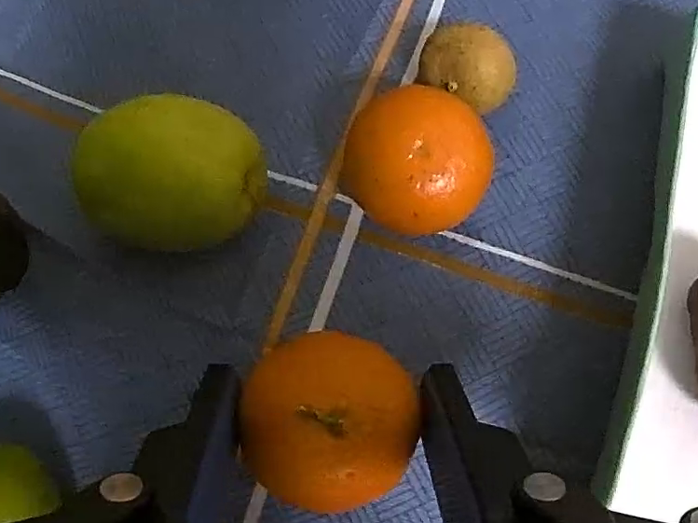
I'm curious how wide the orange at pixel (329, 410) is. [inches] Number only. 1.4
